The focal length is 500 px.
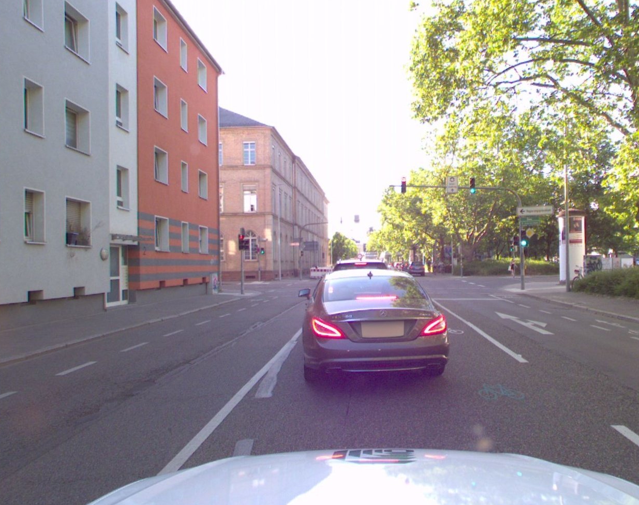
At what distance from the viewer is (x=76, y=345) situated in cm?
1094

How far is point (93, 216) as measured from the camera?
633 inches

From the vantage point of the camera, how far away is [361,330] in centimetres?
575

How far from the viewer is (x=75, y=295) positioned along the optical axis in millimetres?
15513

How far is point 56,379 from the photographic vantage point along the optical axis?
24.6ft

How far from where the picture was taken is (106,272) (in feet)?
54.9

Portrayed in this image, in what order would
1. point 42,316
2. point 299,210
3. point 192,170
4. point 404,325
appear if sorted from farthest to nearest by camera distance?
point 299,210 → point 192,170 → point 42,316 → point 404,325

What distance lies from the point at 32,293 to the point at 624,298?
18084mm

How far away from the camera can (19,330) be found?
40.8 ft

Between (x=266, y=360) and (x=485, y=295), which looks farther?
(x=485, y=295)

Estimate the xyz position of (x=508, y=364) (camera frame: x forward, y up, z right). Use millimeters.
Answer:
(7155, -1634, 2819)

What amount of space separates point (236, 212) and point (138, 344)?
35.8 metres

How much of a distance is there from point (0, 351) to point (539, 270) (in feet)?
147

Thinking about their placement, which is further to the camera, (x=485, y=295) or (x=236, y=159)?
(x=236, y=159)

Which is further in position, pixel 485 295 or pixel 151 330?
pixel 485 295

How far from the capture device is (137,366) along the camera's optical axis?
8380 mm

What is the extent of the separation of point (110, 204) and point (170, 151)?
5.54 meters

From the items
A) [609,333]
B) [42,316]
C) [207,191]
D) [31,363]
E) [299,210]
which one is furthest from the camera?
[299,210]

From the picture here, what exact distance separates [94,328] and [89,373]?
550 centimetres

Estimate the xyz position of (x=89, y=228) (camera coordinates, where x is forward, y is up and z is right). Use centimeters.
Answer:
(1587, 70, -684)

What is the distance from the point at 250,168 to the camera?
45.6 metres

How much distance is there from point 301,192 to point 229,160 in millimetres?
16591

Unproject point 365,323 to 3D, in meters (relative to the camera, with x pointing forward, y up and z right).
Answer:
(5.76, -0.80, 0.55)
